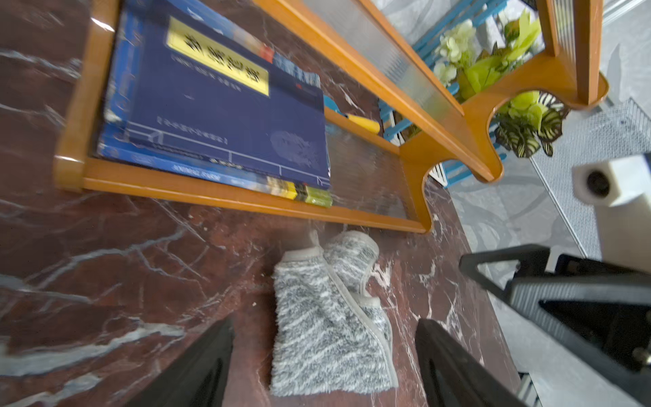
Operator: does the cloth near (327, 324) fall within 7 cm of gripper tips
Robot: No.
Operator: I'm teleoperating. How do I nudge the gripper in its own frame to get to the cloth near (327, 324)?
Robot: Right 0.3 cm; down 10.0 cm; forward 7.7 cm.
